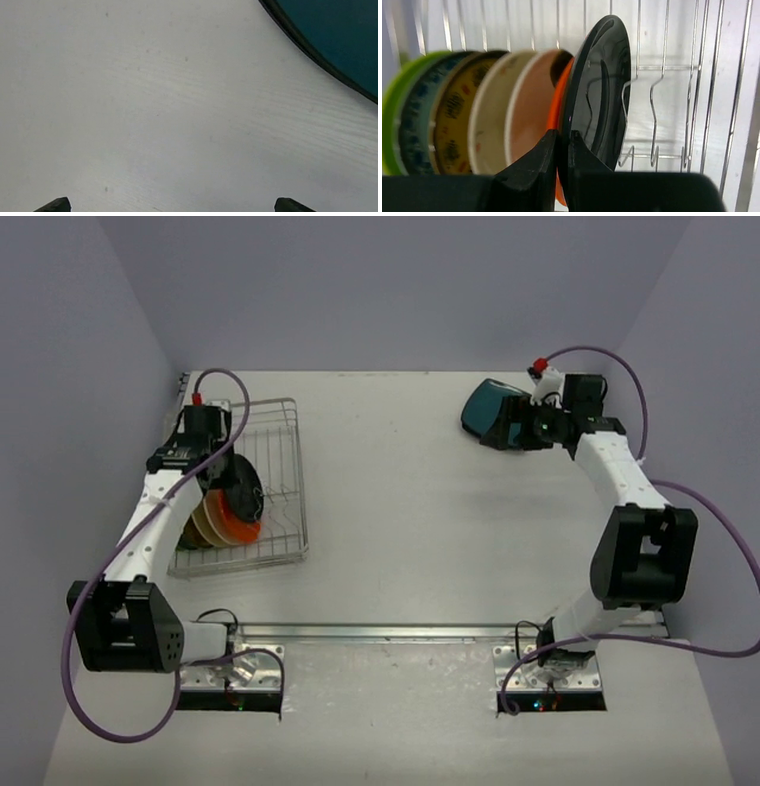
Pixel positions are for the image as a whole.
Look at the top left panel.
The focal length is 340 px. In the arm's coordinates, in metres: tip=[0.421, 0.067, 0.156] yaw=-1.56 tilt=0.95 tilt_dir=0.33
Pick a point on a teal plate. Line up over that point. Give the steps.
Teal plate: at (363, 20)
Where the gripper would land: (248, 186)
Error right in the picture ≈ 0.091 m
Error up in the picture ≈ 0.123 m
Picture right, in the arm's axes = (cos(yaw), sin(yaw)) = (cos(-1.56), sin(-1.56)) = (0.011, -1.000)
Picture up, in the arm's axes = (-sin(yaw), cos(yaw)) = (1.000, 0.011)
Move = error right × picture right + error up × picture up = 0.091 × (0.011, -1.000) + 0.123 × (1.000, 0.011) = (0.124, -0.090) m
Goal = tip + move = (0.421, 0.067) + (0.124, -0.090) = (0.545, -0.023) m
Length of the move = √(0.124² + (-0.090)²) = 0.153 m
Already lined up (within 0.02 m)? 0.153 ≥ 0.02, so no
